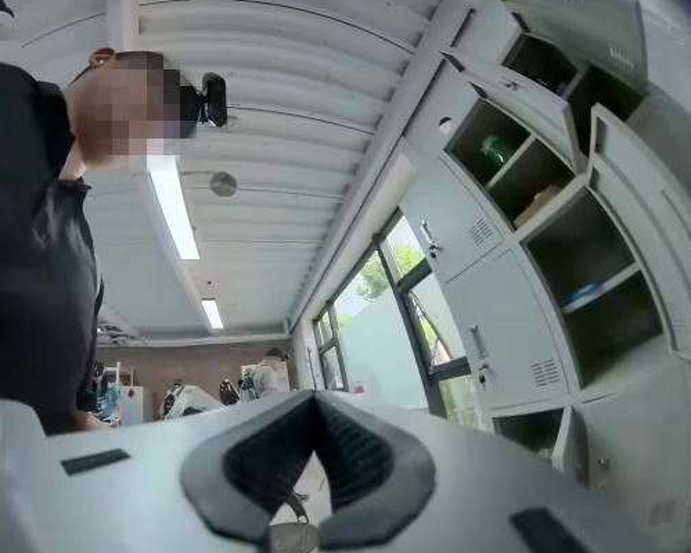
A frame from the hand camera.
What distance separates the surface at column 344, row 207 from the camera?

around 225.2 cm

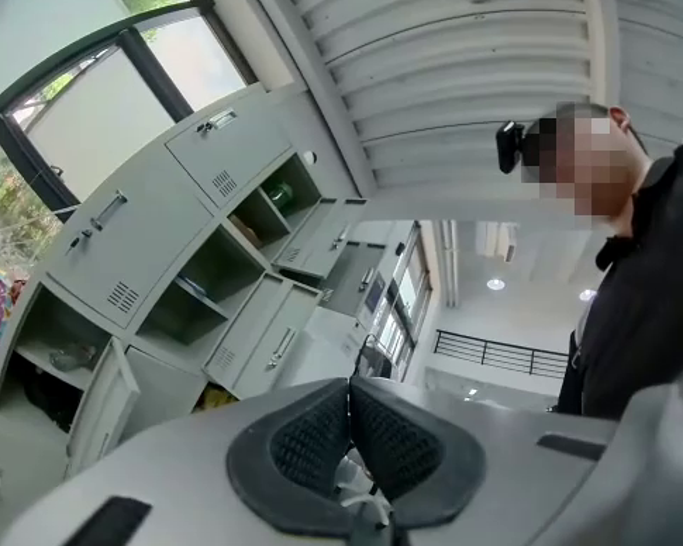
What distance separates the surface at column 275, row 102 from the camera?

around 117.6 cm

